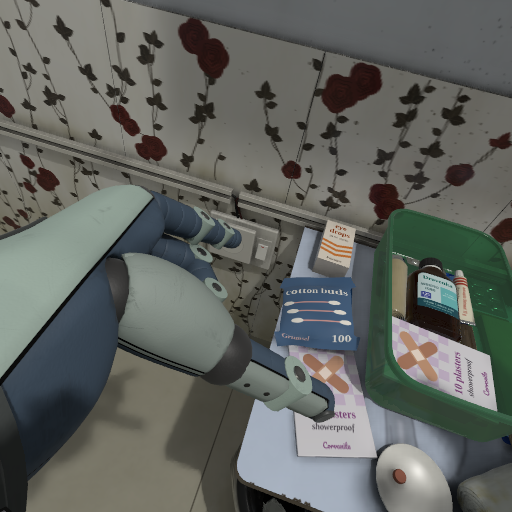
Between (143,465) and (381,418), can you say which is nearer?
(381,418)

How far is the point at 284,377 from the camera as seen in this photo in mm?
104

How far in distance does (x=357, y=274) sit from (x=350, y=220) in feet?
0.304

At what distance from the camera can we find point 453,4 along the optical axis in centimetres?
31.3

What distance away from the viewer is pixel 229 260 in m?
0.655

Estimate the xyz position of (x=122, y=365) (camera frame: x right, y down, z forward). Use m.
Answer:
(-0.334, 0.274, 0.805)

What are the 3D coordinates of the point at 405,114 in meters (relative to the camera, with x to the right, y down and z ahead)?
(0.178, -0.169, 0.384)

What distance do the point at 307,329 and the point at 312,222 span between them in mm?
207

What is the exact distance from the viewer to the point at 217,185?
52.7 cm

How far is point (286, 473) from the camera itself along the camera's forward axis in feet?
0.939

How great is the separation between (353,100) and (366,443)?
377 mm

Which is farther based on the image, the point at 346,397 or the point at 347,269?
the point at 347,269

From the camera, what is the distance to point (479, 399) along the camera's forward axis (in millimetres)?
317

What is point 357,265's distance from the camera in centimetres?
47.8

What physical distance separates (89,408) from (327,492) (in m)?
0.294

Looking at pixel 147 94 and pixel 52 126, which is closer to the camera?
pixel 147 94

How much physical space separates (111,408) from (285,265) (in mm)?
523

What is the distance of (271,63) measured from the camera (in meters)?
0.387

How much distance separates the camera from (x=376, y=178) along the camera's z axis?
0.448 meters

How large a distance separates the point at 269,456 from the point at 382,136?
0.384m

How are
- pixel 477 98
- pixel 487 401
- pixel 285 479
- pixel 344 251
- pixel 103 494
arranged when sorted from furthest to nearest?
pixel 103 494
pixel 344 251
pixel 477 98
pixel 487 401
pixel 285 479

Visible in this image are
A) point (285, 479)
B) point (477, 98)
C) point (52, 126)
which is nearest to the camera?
point (285, 479)

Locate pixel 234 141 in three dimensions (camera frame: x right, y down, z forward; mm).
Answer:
(-32, -168, 471)
